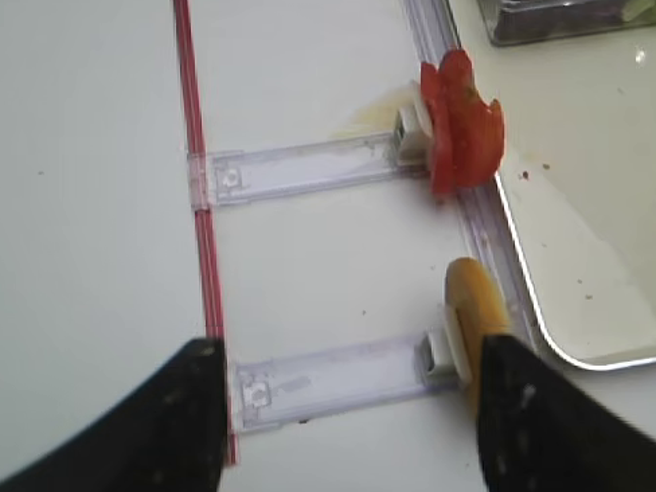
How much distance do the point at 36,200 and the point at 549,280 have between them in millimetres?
324

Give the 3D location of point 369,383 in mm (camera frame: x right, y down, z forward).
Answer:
(24, 80, 382)

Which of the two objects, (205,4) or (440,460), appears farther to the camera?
(205,4)

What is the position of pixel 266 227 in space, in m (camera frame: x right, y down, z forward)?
(-0.039, -0.011, 0.416)

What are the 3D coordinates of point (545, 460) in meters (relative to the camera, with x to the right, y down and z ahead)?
(0.028, 0.028, 0.086)

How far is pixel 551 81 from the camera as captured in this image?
44.6cm

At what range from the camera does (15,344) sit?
0.39 metres

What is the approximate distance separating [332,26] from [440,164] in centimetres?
15.7

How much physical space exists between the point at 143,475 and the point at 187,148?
0.38 m

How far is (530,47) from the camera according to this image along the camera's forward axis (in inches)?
17.95

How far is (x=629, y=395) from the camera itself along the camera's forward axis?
376 millimetres

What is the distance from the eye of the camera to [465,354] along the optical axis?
0.33m

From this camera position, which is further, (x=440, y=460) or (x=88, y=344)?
(x=88, y=344)

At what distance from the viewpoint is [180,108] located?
0.45 m

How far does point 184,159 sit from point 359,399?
7.52 inches

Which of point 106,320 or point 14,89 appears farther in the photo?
point 14,89

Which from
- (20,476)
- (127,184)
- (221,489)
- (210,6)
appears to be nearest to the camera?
(20,476)

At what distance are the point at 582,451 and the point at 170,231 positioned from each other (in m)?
0.36

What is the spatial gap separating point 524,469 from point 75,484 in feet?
0.20

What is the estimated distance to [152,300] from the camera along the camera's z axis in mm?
401

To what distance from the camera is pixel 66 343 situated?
1.291 ft

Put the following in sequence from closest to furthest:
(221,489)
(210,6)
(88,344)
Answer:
(221,489), (88,344), (210,6)

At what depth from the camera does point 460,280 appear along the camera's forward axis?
32.5 cm
